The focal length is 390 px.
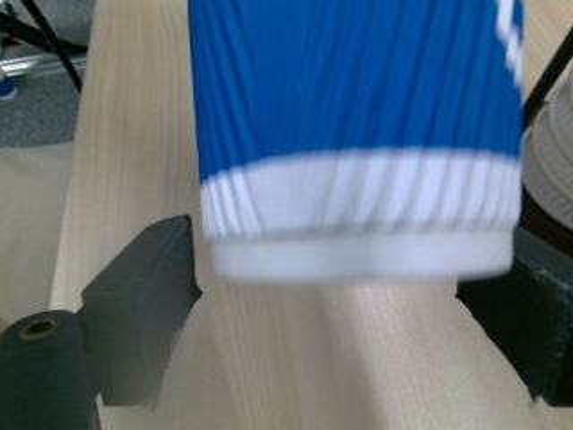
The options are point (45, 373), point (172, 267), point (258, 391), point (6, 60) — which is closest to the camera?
point (45, 373)

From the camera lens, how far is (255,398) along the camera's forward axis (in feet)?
0.517

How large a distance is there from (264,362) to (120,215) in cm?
10.7

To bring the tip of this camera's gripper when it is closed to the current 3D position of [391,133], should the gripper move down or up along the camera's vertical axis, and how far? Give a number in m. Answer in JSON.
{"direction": "up", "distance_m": 0.019}

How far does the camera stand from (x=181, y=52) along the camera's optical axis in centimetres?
26.7

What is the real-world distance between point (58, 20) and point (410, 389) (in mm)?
1728

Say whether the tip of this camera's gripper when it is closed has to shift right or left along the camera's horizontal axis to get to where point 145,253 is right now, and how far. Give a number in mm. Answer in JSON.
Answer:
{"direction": "left", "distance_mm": 39}

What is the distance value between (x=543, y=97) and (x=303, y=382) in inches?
6.27

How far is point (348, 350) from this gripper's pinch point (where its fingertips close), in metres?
0.075

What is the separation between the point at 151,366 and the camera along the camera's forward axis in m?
0.073

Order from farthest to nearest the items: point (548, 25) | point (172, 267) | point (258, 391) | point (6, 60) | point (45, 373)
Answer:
1. point (6, 60)
2. point (548, 25)
3. point (258, 391)
4. point (172, 267)
5. point (45, 373)

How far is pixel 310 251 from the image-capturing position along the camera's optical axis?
64 millimetres

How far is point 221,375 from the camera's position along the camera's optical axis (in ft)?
0.534

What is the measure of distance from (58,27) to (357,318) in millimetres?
1655

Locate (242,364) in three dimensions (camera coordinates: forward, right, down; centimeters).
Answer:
(16.4, -1.8, 6.3)

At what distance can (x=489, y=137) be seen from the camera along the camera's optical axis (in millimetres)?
63

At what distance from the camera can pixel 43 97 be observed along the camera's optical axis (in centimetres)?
125.5

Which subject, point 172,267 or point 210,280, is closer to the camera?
point 172,267

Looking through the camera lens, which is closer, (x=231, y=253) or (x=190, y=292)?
(x=231, y=253)

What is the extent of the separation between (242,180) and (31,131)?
1.380m

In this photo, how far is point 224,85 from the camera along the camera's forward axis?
0.211 feet

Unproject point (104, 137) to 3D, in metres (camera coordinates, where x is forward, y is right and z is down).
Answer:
(0.232, -0.108, -0.046)

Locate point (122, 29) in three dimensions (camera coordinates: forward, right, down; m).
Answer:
(0.285, -0.120, -0.136)

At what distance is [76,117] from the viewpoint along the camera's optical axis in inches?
47.18

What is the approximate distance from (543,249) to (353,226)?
0.044m

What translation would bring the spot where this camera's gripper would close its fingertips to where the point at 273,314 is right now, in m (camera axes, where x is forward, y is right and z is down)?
(0.062, -0.017, 0.038)

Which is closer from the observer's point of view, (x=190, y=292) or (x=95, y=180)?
(x=190, y=292)
